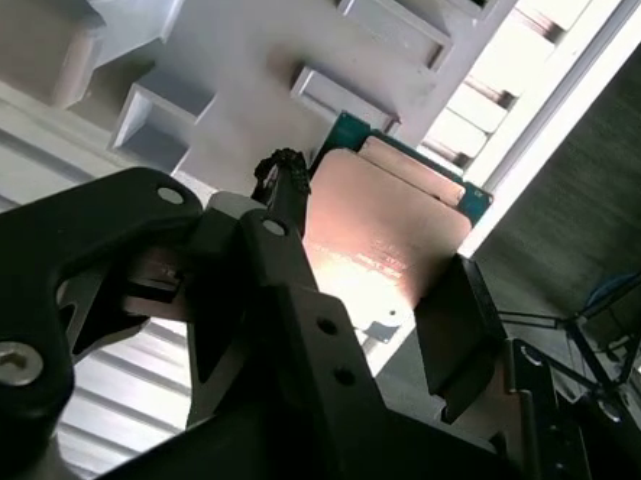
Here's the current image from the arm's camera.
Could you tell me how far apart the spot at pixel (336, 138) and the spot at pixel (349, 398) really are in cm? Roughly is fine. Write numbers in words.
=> Eight centimetres
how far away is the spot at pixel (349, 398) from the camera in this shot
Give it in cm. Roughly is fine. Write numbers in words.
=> Eight centimetres
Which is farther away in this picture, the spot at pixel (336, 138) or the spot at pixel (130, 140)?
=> The spot at pixel (130, 140)
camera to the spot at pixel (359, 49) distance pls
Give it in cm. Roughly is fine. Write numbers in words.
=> Twenty-nine centimetres
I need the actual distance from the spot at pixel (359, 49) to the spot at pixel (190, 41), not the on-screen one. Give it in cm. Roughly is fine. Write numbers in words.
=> Nine centimetres
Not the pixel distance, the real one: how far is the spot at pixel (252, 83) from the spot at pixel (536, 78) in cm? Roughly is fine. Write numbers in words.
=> Fifteen centimetres
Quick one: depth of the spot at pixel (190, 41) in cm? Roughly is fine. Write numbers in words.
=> Thirty centimetres
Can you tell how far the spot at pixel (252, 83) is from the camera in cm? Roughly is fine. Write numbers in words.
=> Thirty centimetres
